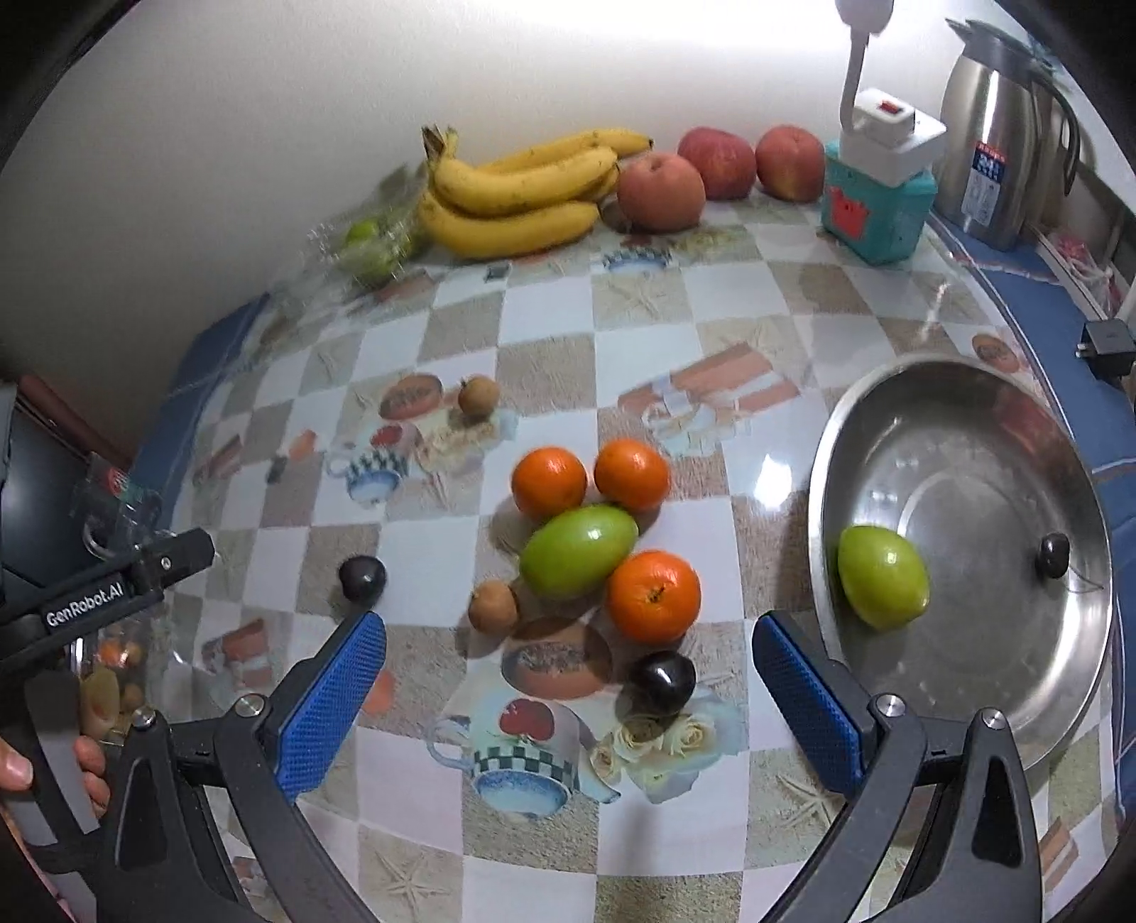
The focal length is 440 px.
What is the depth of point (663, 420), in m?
0.234
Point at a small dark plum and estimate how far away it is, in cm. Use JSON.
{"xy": [361, 575], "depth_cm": 21.5}
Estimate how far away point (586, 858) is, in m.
0.145
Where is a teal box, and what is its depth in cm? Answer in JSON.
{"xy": [881, 222], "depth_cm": 21.4}
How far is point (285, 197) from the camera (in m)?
0.374
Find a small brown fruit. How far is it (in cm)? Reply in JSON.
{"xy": [490, 603], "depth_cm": 19.0}
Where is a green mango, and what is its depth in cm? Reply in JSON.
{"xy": [574, 552], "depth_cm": 18.1}
